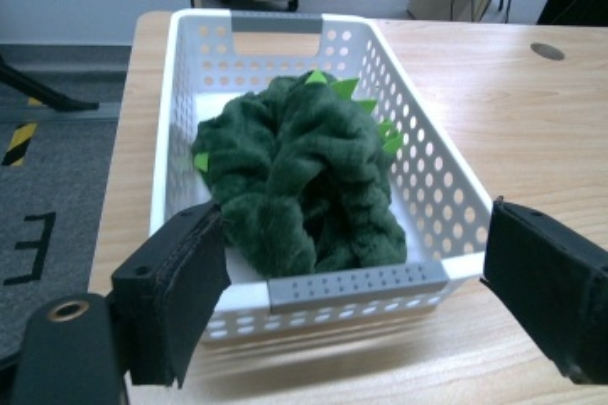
max dimension of the grey studded handle strip seen at 301,292 ... 3.1 in
width of the grey studded handle strip seen at 301,292 in scene ... 0.5 in
range to the yellow-black floor marking seen at 26,130 ... 43.4 in
